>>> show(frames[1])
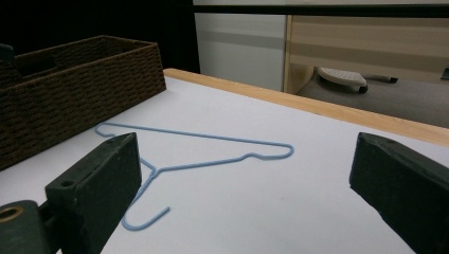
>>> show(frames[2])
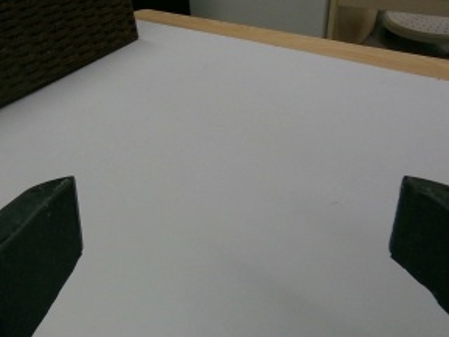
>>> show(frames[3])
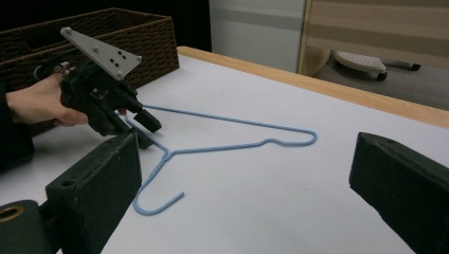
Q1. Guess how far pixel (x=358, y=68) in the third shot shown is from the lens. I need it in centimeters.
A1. Approximately 164.1 cm.

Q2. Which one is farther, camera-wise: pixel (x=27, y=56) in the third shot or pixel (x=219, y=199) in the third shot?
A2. Pixel (x=27, y=56) in the third shot.

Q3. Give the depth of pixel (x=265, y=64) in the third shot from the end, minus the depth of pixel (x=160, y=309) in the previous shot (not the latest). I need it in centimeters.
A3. 136.3 cm.

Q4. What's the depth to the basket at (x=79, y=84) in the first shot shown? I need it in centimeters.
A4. Approximately 43.1 cm.

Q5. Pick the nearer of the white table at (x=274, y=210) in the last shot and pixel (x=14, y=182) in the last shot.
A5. The white table at (x=274, y=210) in the last shot.

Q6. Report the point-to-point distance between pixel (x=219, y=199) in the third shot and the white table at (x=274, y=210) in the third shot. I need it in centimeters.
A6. Approximately 6.3 cm.

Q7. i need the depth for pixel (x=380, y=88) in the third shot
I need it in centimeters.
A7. Approximately 156.1 cm.

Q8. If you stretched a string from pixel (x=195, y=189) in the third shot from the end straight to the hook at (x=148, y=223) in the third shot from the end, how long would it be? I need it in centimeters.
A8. Approximately 7.1 cm.

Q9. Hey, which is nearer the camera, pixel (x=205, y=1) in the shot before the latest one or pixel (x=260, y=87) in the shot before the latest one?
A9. Pixel (x=260, y=87) in the shot before the latest one.

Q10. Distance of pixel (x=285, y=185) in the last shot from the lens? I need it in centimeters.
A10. Approximately 27.5 cm.

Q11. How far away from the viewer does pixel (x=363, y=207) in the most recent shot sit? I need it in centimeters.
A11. Approximately 24.5 cm.

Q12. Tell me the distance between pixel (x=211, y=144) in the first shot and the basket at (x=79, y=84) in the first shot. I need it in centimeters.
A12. Approximately 27.5 cm.

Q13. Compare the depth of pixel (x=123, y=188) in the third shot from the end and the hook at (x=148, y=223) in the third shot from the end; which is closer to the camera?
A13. Pixel (x=123, y=188) in the third shot from the end.

